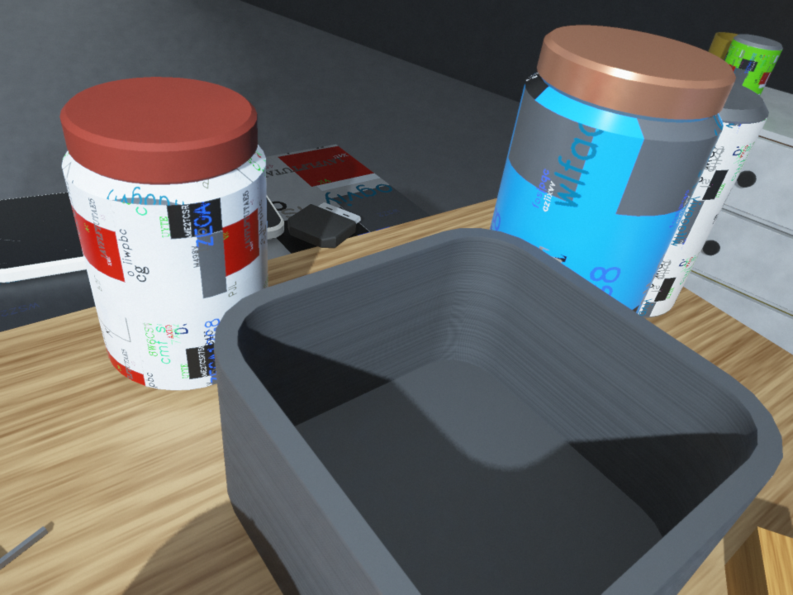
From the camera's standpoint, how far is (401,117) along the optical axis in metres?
2.634

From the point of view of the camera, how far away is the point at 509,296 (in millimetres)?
263

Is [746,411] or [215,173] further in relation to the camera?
[215,173]

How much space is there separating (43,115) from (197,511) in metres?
2.493

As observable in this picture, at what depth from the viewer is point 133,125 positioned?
0.203 metres

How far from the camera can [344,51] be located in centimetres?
330.4

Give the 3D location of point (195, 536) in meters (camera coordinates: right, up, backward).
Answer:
(-0.071, -0.084, -0.212)

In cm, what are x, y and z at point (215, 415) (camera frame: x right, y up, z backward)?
(-7.7, -5.0, -25.5)

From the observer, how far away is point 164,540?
0.689 ft

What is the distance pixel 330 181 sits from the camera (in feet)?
1.441

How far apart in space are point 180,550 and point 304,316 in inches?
3.57

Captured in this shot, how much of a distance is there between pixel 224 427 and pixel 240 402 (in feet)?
0.105

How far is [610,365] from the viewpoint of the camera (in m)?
0.230

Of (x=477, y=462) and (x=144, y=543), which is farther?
(x=477, y=462)

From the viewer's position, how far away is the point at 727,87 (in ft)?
0.712

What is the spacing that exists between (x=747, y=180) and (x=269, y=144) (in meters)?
1.711
